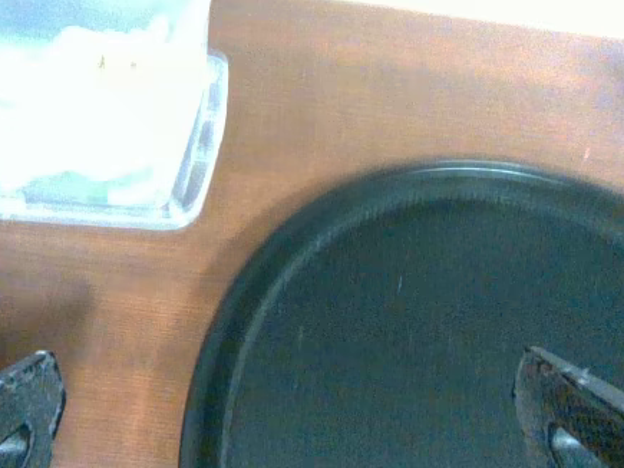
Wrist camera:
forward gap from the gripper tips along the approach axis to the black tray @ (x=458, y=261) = 7 in
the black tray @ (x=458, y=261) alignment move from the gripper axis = right by 4 in / down by 3 in
